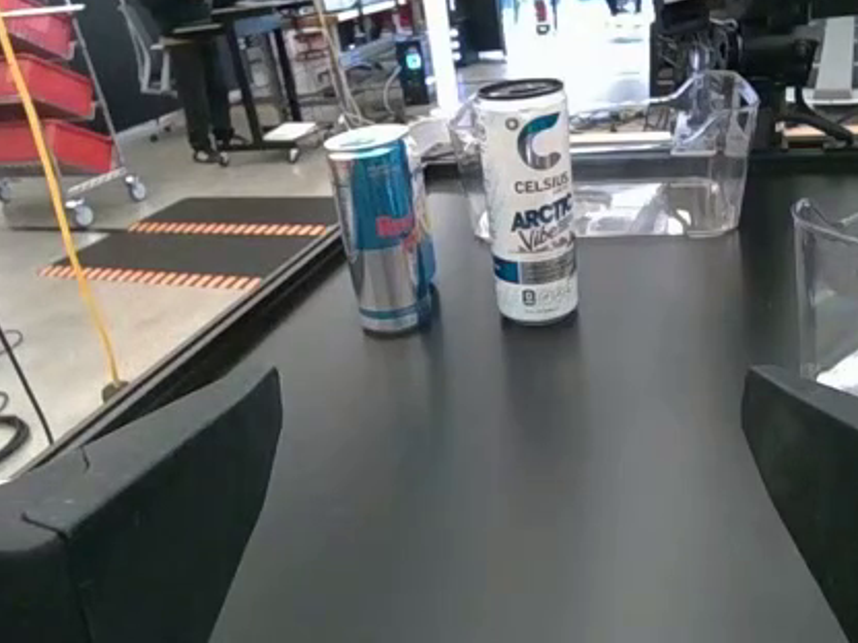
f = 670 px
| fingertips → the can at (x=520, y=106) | 0.32 m. |
